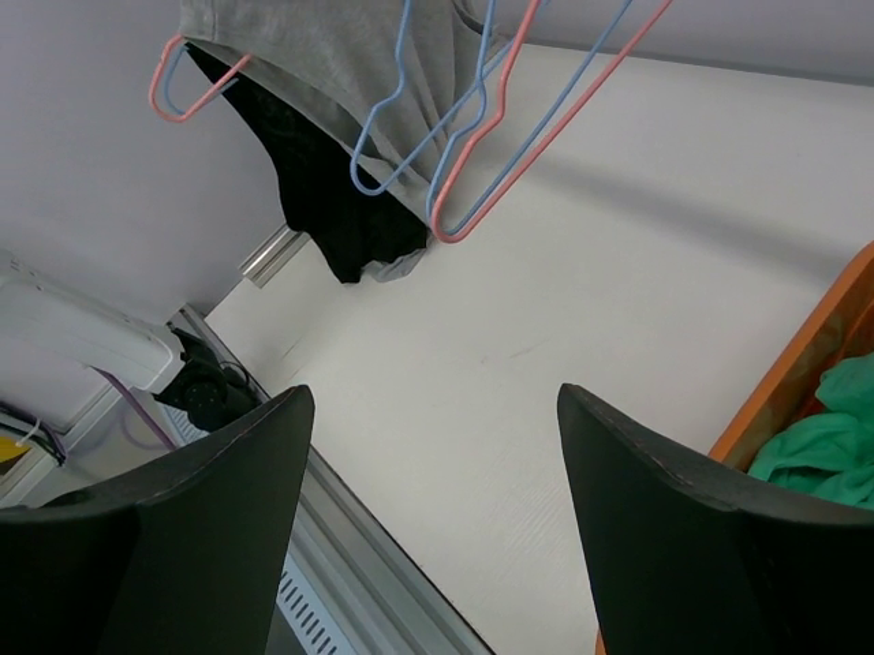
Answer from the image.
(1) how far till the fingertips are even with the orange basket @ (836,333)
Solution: 132 millimeters
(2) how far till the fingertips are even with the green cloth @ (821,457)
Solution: 63 millimeters
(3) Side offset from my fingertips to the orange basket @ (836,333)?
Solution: right 254 millimeters
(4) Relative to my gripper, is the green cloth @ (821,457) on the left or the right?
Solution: right
